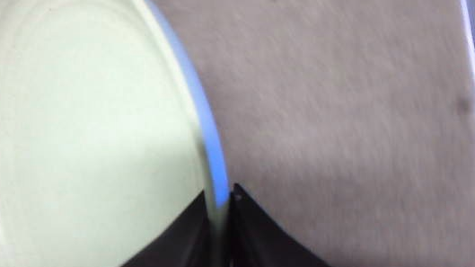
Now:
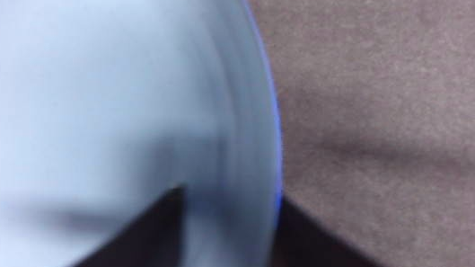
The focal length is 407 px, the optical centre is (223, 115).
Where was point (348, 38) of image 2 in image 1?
[331, 185]
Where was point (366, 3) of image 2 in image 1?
[344, 155]
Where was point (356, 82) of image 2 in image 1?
[342, 226]
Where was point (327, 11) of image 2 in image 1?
[310, 161]
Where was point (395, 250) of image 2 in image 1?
out of view
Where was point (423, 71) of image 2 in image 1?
[402, 216]
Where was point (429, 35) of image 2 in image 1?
[402, 184]
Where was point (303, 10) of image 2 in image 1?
[288, 160]
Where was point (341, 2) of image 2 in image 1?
[322, 154]
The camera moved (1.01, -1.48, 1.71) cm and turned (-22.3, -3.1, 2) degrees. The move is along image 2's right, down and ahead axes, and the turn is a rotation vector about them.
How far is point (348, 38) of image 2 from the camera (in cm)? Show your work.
Match in image 1: (331, 185)
Lens distortion: small
Without the rotation = (331, 185) rotated by (22.3, 3.1, -2) degrees = (356, 20)
Parallax in y = 20 - 38 = -18 px
Pixels from centre = 20 - 115 = -95 px
Depth = (focal length * move down - pixels from centre * move ahead) / parallax = (407 * (-1.48) - (-95) * 1.71) / (-18) = (-602.36 - (-162.45)) / (-18) = -439.91 / (-18) = 24.4 cm
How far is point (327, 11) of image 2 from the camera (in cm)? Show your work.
Match in image 1: (310, 161)
Lens distortion: small
Without the rotation = (310, 161) rotated by (22.3, 3.1, -2) degrees = (336, -5)
Parallax in y = -5 - 11 = -16 px
Pixels from centre = -5 - 115 = -120 px
Depth = (focal length * move down - pixels from centre * move ahead) / parallax = (407 * (-1.48) - (-120) * 1.71) / (-16) = (-602.36 - (-205.2)) / (-16) = -397.16 / (-16) = 24.8 cm
